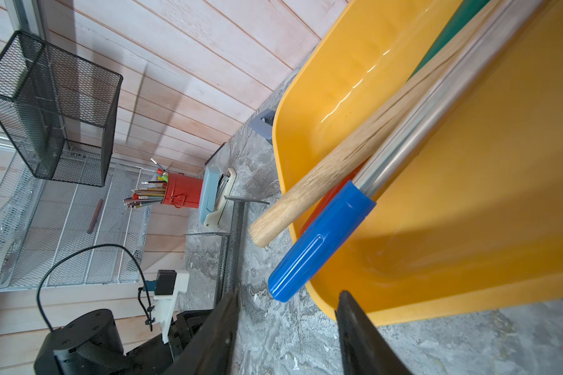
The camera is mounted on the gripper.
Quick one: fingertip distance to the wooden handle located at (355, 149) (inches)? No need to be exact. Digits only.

4

